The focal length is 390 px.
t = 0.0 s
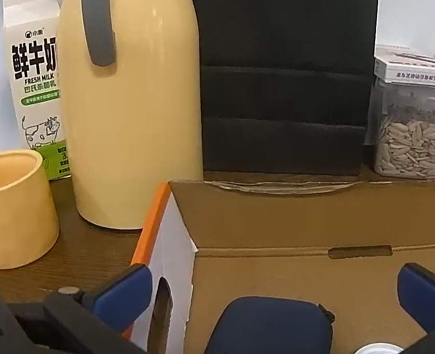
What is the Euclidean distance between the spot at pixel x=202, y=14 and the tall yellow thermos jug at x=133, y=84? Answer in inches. around 6.5 inches
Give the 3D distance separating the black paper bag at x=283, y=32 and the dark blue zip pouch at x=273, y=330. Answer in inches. around 12.6 inches
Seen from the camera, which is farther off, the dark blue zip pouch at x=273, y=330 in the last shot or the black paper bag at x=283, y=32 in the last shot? the black paper bag
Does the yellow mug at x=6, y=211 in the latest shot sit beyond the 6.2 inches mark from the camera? yes
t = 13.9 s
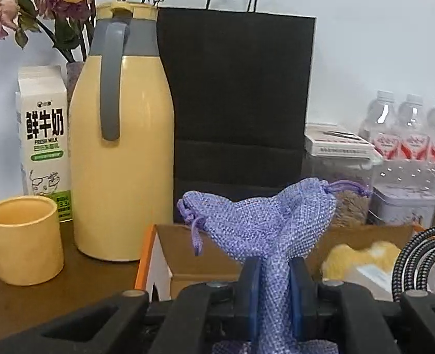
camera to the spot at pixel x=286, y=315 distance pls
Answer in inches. around 4.8 inches
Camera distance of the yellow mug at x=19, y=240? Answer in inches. around 15.0 inches
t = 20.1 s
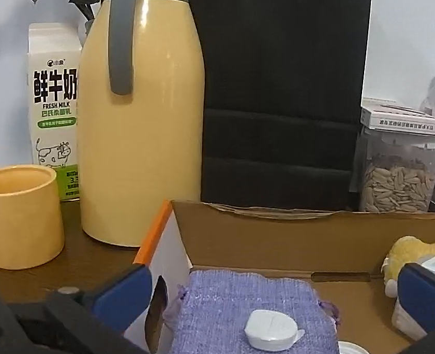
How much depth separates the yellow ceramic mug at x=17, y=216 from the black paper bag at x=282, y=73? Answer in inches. around 5.8 inches
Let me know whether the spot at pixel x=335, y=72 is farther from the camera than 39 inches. no
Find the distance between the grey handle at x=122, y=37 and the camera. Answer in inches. around 11.7 inches
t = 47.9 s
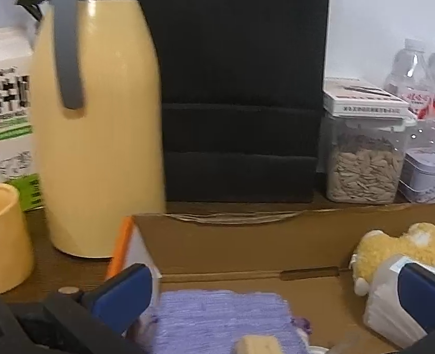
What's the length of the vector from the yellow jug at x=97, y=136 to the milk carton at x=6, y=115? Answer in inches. around 6.8 inches
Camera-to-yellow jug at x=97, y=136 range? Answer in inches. around 13.2 inches
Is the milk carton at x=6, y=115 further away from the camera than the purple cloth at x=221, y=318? yes
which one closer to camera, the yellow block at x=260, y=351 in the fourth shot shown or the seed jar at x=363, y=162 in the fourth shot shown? the yellow block
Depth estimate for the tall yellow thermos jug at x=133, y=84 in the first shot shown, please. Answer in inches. around 11.9 inches
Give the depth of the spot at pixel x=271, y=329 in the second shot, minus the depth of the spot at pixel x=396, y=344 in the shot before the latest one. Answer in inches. -5.1 inches
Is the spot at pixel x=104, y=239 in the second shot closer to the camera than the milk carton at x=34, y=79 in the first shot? no
